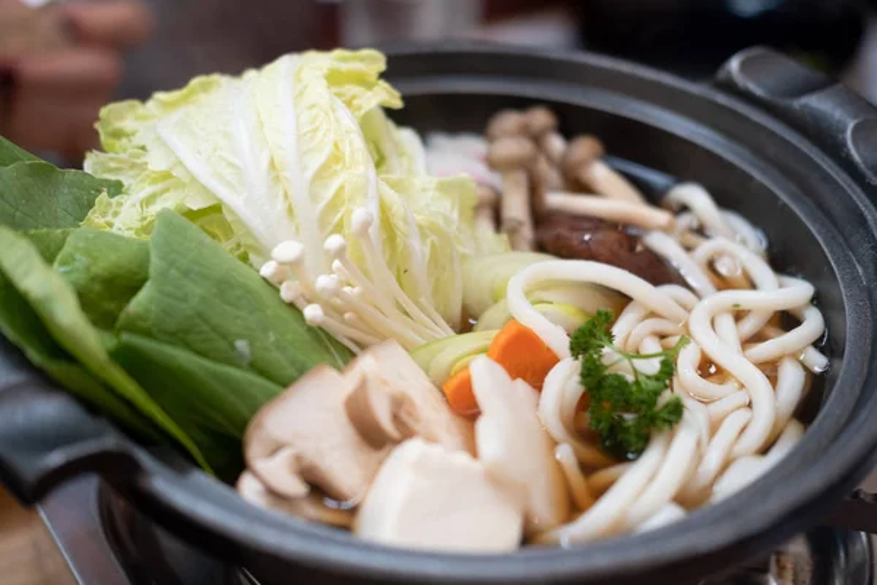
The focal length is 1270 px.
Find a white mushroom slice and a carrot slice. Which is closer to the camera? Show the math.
White mushroom slice: at (518, 445), depth ≈ 31.7 cm
Carrot slice: at (512, 359), depth ≈ 35.4 cm
Comparison: 31.7 < 35.4
Answer: white mushroom slice
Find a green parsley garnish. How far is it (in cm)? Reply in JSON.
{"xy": [621, 394], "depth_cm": 33.4}
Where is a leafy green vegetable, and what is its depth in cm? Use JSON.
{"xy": [295, 176], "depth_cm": 36.3}
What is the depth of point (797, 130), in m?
0.41
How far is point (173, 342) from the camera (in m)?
0.32
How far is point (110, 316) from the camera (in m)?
0.33
